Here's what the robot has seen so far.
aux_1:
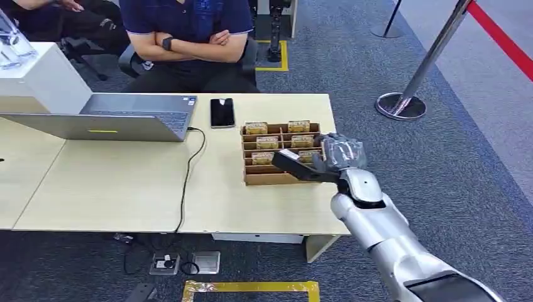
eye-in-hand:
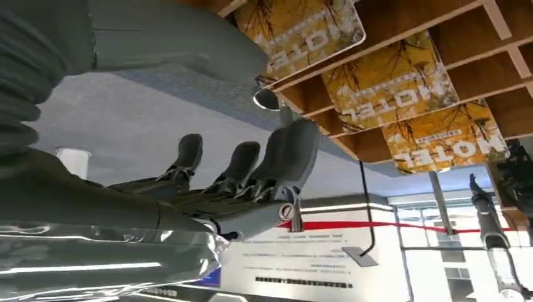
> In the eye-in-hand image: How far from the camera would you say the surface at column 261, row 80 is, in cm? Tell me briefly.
Its depth is about 14.7 cm.
